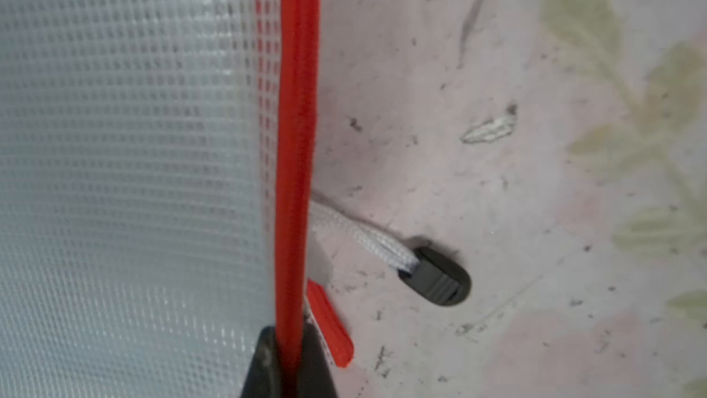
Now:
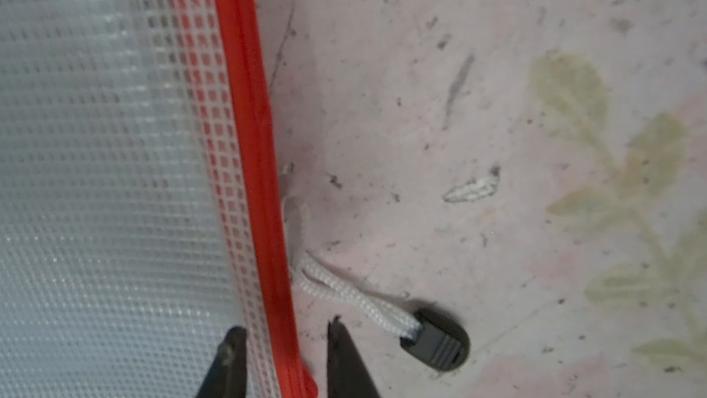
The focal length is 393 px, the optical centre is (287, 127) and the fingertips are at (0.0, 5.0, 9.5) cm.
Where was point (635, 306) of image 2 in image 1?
[666, 253]
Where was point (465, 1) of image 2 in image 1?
out of view
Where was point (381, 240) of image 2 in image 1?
[402, 185]
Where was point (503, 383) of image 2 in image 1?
[533, 339]
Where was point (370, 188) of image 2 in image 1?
[389, 131]
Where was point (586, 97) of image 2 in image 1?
[599, 29]
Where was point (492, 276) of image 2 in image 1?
[514, 222]
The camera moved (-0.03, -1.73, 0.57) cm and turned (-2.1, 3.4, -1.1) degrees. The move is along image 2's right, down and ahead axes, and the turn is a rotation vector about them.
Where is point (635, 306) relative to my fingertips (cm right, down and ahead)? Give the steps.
Same point in image 1: (666, 253)
Lens distortion: small
Without the rotation = (666, 253) rotated by (2.1, -3.4, 1.1) degrees = (618, 238)
Shift in y = 238 - 306 = -68 px
Pixels from centre = 238 - 127 = 111 px
Depth = (focal length · move down - pixels from centre · move ahead) / shift = (393 · (-1.73) - 111 · 0.57) / (-68) = (-679.89 - 63.27) / (-68) = -743.16 / (-68) = 10.9 cm
Right of the camera ≈ 9.7 cm
Down from the camera ≈ 4.7 cm
Offset = (right, down, depth) - fingertips = (9.7, 4.7, 10.9) - (0.0, 5.0, 9.5) = (9.7, -0.3, 1.4) cm
Is that point where the fingertips would close? no
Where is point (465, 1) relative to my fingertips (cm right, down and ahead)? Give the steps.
Same point in image 1: out of view, so can't triangulate
Depth by eye ≈ 8.2 cm
Right of the camera = (x - centre x) · depth / focal length = (465 - 287) · 8.2 / 393 = 3.7 cm
Down from the camera = (y - centre y) · depth / focal length = (1 - 127) · 8.2 / 393 = -2.6 cm
Offset = (right, down, depth) - fingertips = (3.7, -2.6, 8.2) - (0.0, 5.0, 9.5) = (3.7, -7.6, -1.3) cm
Is that point where the fingertips would close? no
